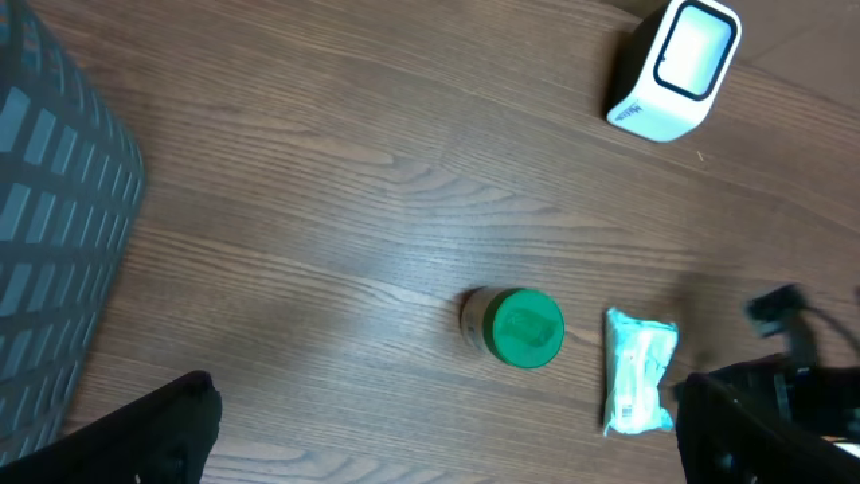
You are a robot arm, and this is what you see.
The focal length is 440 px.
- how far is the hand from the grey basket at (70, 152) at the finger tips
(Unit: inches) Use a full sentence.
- Measured at the fingertips, my distance to the grey basket at (70, 152) is 9.6 in.
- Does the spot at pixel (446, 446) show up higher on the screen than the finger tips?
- No.
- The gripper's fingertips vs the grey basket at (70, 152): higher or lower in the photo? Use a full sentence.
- The gripper's fingertips are lower in the photo.
